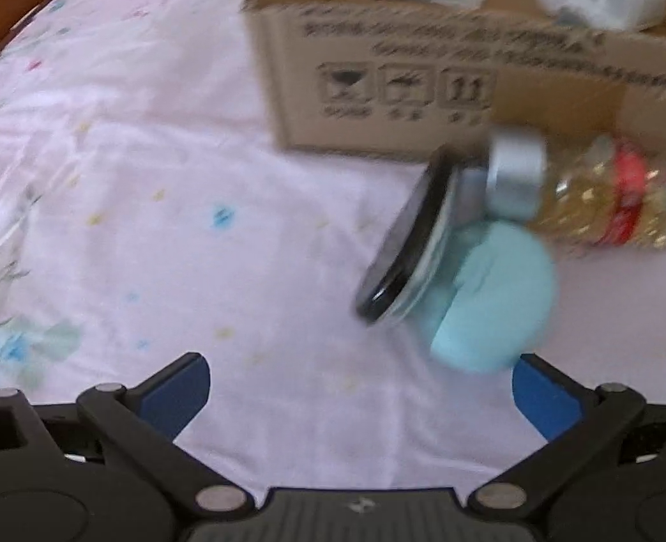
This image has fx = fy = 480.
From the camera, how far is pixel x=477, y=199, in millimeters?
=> 168 millimeters.
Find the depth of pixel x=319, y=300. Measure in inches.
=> 7.0 inches.
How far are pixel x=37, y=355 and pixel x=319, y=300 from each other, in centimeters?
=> 12.3 centimeters.
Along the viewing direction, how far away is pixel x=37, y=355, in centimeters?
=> 17.2 centimeters.
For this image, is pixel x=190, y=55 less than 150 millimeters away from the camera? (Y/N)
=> N.
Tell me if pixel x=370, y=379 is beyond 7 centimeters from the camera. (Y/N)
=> Y.
